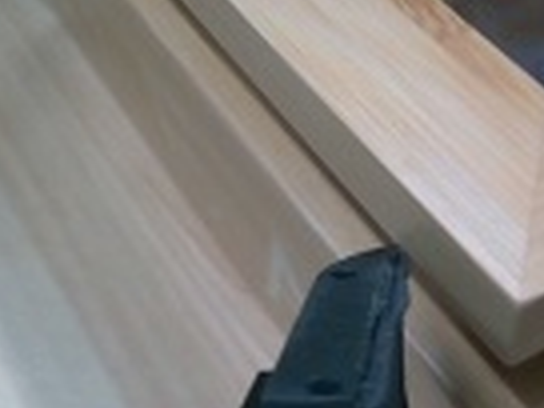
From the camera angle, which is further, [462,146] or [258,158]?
[258,158]

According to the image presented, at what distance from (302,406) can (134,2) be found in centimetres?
12.5

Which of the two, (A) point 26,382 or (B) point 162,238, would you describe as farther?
(B) point 162,238

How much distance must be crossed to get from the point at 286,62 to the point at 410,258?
0.032 meters

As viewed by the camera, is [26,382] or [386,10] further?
[26,382]

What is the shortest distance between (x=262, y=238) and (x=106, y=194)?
0.082 meters

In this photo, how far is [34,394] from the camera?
210 mm

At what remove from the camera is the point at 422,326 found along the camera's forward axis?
3.94 inches

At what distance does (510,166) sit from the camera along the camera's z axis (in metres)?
0.093

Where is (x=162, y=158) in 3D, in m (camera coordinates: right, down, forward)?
(-0.028, -0.012, 0.247)

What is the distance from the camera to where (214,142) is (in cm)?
17.3

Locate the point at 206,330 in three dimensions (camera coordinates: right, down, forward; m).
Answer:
(-0.014, 0.030, 0.213)

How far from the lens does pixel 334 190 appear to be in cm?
12.7

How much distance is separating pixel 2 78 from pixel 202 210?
97mm

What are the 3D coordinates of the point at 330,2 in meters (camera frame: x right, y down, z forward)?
(0.009, -0.029, 0.129)

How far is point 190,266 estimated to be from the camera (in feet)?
0.743

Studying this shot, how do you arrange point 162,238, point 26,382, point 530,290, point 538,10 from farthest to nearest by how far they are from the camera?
1. point 162,238
2. point 26,382
3. point 538,10
4. point 530,290

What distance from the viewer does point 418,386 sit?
107mm

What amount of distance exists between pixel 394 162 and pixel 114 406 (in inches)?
5.03

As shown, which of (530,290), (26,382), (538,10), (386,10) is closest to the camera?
(530,290)

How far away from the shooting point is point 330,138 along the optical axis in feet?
0.369

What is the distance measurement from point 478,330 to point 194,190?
0.445 ft

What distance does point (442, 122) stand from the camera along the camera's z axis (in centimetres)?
10.0
